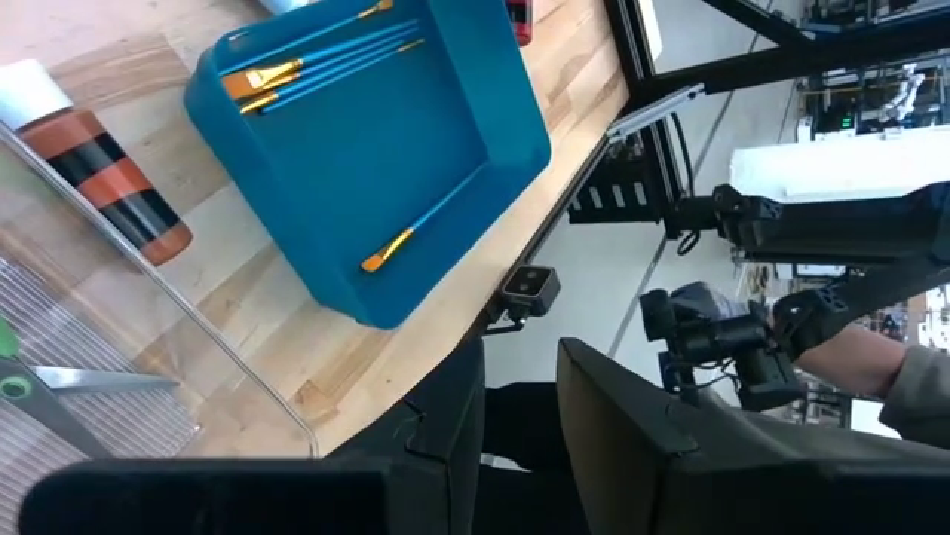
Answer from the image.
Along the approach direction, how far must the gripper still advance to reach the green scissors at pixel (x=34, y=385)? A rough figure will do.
The along-axis distance from the fingertips to the green scissors at pixel (x=34, y=385) works out to 0.10 m.
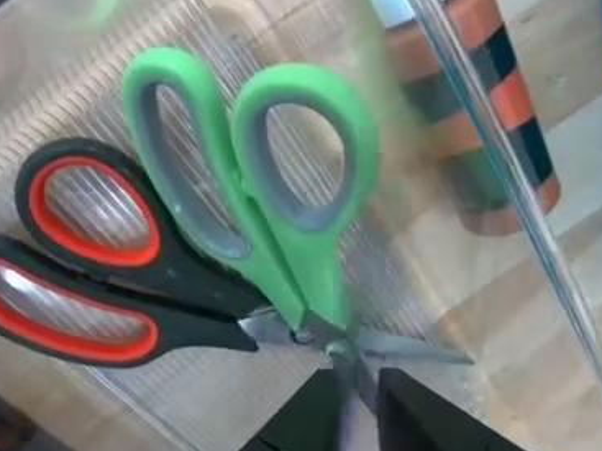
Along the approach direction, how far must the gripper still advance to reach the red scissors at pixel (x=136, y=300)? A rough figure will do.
The along-axis distance from the fingertips to the red scissors at pixel (x=136, y=300) works out to 0.07 m.
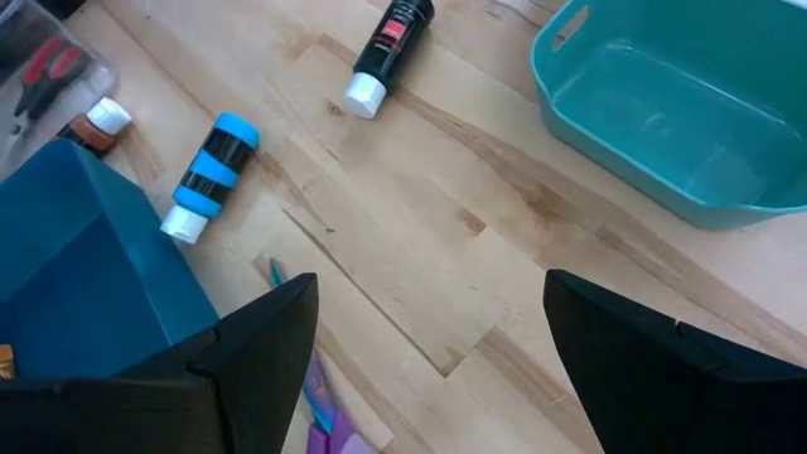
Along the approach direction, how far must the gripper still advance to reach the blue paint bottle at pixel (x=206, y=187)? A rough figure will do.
The along-axis distance from the fingertips to the blue paint bottle at pixel (x=206, y=187) works out to 0.19 m.
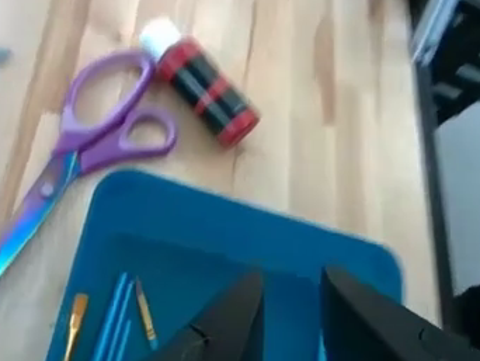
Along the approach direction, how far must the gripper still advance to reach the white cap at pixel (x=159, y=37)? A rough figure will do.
The along-axis distance from the fingertips to the white cap at pixel (x=159, y=37) works out to 0.23 m.
